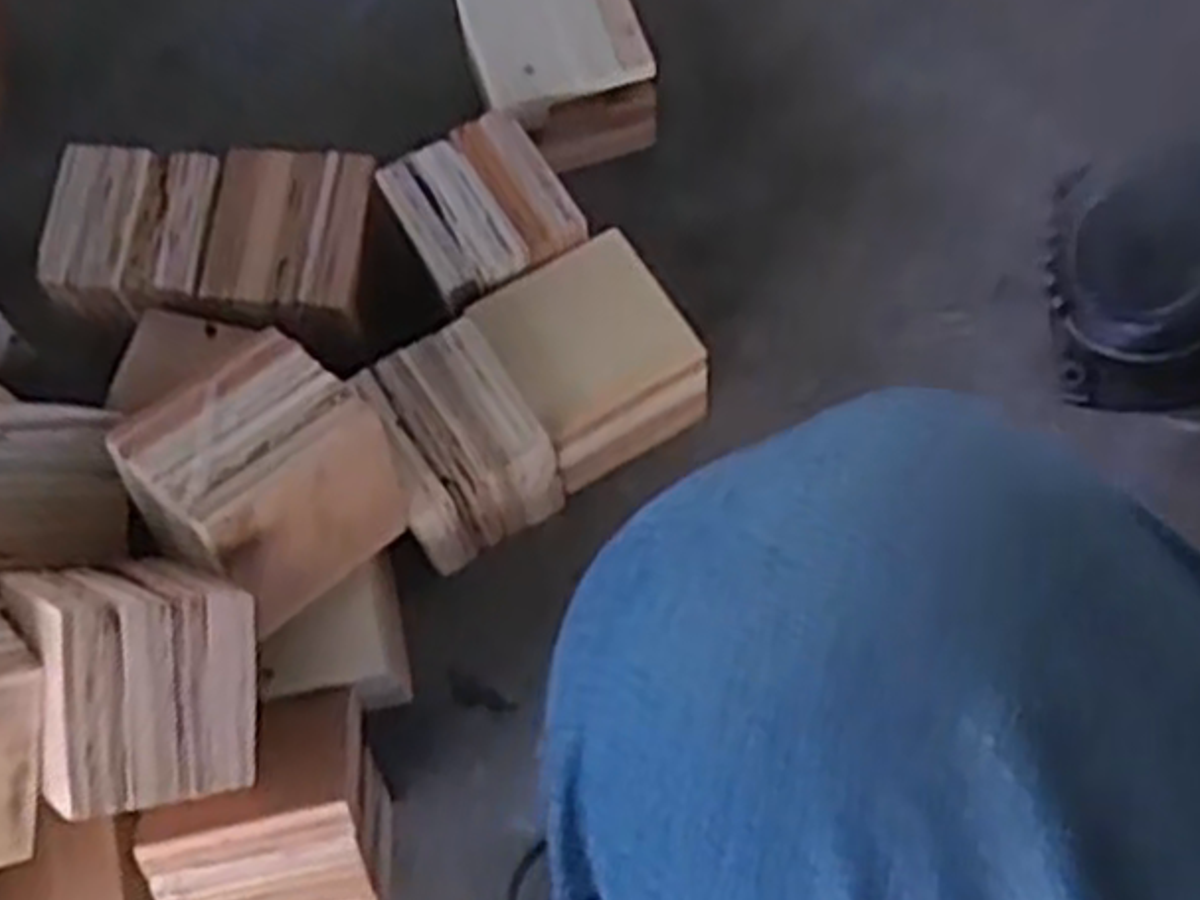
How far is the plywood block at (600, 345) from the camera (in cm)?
75.3
